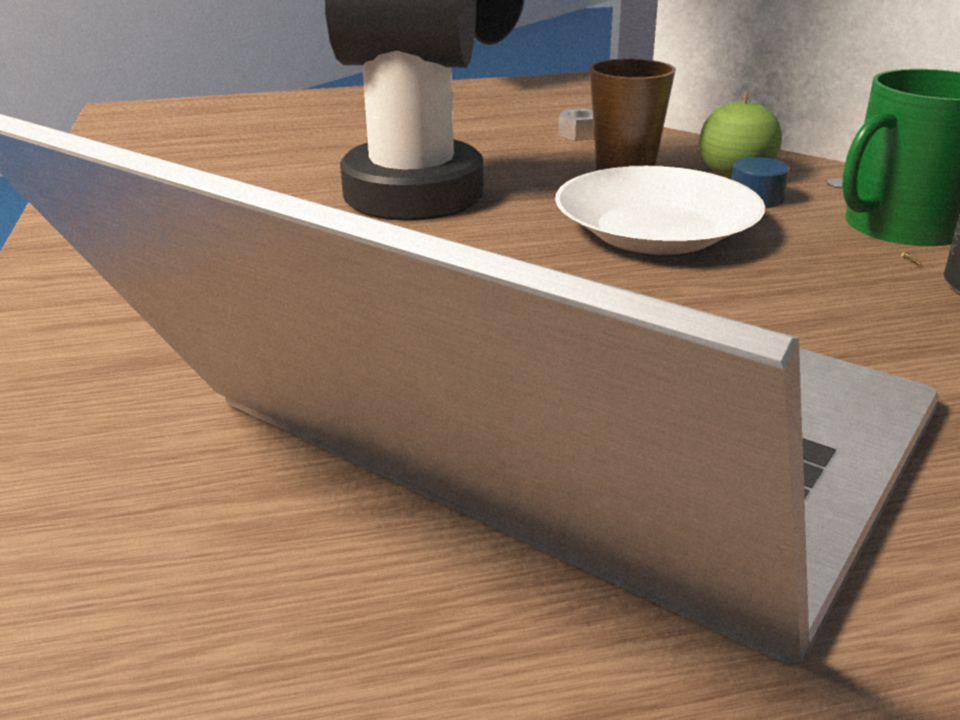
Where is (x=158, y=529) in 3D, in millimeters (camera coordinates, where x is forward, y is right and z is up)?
(413, -145, -76)

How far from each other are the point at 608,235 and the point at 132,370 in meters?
0.329

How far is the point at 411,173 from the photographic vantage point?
2.355 ft

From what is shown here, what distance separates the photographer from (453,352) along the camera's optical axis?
10.52 inches

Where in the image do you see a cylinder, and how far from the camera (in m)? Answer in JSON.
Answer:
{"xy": [763, 178], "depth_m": 0.727}

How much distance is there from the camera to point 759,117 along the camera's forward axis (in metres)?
0.761

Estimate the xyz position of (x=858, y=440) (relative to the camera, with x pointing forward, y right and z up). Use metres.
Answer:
(0.445, 0.184, -0.039)

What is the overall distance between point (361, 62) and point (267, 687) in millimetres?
505

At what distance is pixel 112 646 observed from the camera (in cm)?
35.5

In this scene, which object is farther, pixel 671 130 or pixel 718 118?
pixel 671 130

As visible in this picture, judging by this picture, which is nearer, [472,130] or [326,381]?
[326,381]

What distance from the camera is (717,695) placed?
33.2 centimetres

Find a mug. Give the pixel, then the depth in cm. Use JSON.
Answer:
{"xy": [907, 159], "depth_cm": 64.9}

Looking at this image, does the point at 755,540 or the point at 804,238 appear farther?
the point at 804,238

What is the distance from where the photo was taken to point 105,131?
94.5cm

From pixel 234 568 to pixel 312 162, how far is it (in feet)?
1.765

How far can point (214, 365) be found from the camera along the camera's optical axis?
44.6cm

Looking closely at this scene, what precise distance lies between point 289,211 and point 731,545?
0.531 ft

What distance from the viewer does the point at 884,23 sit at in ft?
2.524
